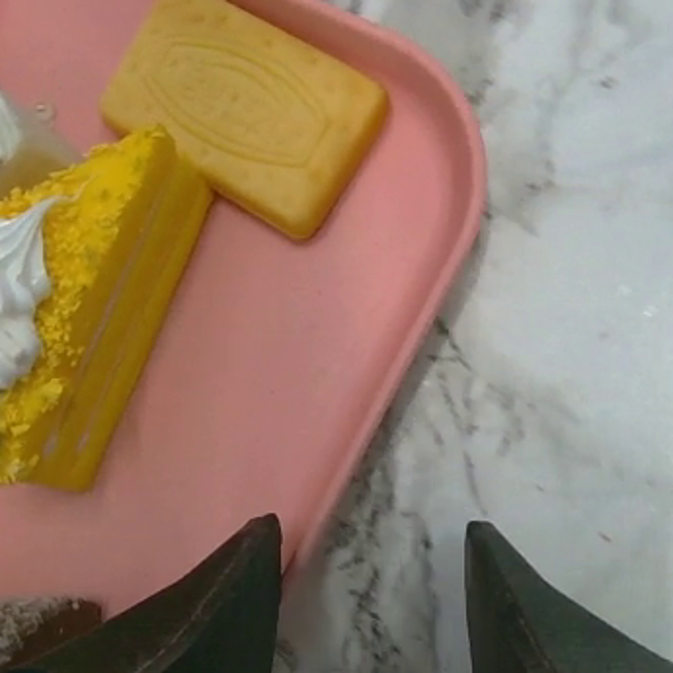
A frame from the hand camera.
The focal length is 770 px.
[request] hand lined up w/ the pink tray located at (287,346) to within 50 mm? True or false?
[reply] True.
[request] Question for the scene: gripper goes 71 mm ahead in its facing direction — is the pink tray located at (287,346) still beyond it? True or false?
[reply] False.
